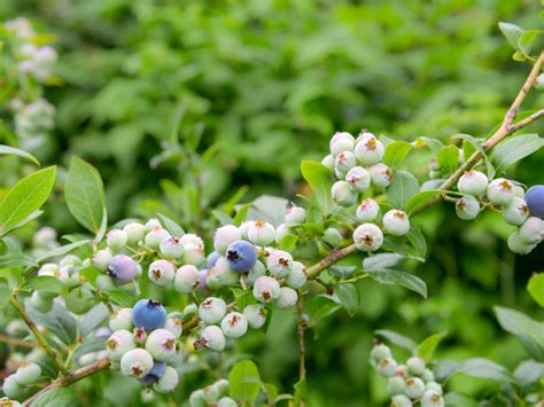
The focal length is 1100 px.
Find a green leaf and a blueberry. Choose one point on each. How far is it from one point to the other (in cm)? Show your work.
Green leaf: pixel (85, 195), depth ≈ 50.4 cm
Blueberry: pixel (148, 314), depth ≈ 43.0 cm
Difference in the image plane ≈ 6.0 cm
Depth difference = 50.4 − 43.0 = 7.4 cm
Distance = √(difference in the image plane² + depth difference²) = √(6.0² + 7.4²) = 9.5 cm
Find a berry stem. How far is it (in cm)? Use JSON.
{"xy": [38, 335], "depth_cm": 46.5}
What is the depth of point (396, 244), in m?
0.46
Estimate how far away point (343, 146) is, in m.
0.46
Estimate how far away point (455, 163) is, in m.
0.47
